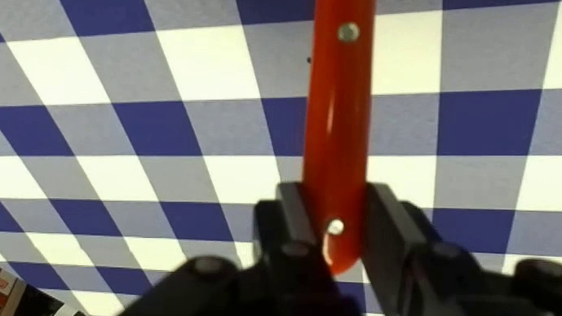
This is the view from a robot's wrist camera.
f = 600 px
Looking at point 274,243 and point 80,58, the one further back is point 80,58.
The z-distance from the camera to the orange spoon at 341,92 is 16 cm.
The z-distance from the camera to point 450,225 is 35 cm.
The distance from the orange spoon at 341,92 to point 450,225 is 22 cm.
Point 186,78 lies at roughly 29 cm from the camera.
For point 34,46 versus point 245,291, the deeper object is point 34,46.
